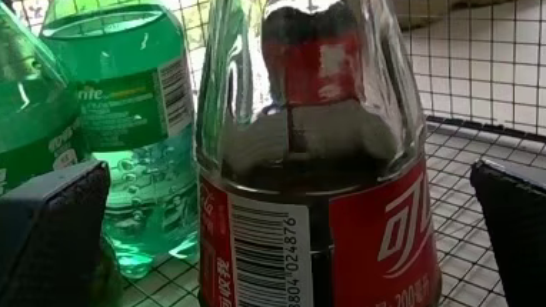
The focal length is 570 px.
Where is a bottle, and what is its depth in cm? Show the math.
Pixel: (320, 274)
Endpoints: (197, 138), (424, 134)
Size in the image = sqrt((424 - 197)**2 + (138 - 134)**2) = 227 px
True size ~ 4.5 cm
Depth = focal length * true size / size in the image = 570 * 4.5 / 227 = 11.3 cm
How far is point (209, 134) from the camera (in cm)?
11.2
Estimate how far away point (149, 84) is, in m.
0.218
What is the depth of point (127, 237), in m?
0.238
